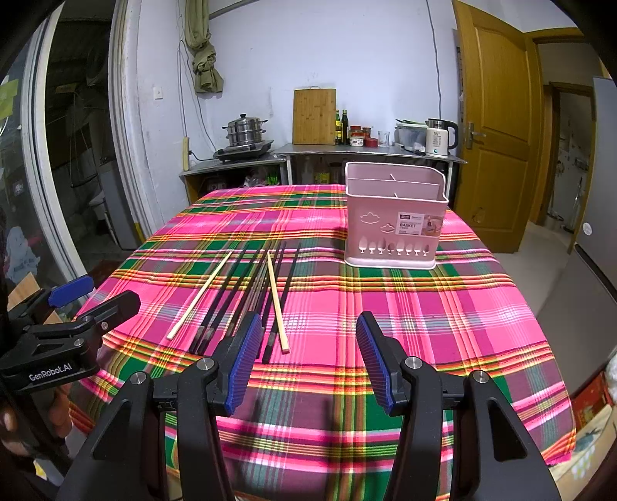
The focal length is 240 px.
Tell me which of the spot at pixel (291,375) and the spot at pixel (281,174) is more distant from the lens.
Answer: The spot at pixel (281,174)
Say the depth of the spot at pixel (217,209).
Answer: 0.62 metres
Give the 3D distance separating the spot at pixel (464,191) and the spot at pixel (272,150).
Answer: 1.44 metres
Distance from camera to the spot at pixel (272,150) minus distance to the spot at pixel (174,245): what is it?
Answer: 1.23 metres
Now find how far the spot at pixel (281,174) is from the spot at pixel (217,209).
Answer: 0.84 metres
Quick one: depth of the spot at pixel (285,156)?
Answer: 1.31 metres
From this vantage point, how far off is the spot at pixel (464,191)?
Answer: 1.31 metres
